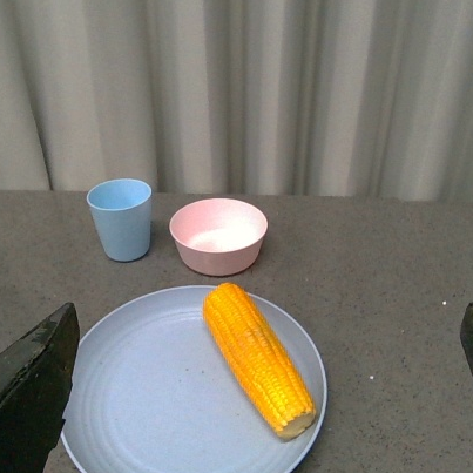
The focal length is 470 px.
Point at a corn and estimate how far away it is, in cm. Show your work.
Position in the image: (257, 357)
Endpoints: (215, 289), (301, 431)
Size in pixels = √((301 - 215)² + (431 - 289)²) = 166 px
Physical size ≈ 15.1 cm
Depth = focal length × physical size / size in pixels = 470 × 15.1 / 166 = 42.8 cm
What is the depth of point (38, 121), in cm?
70.8
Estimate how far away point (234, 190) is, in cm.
76.8
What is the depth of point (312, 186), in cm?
75.1
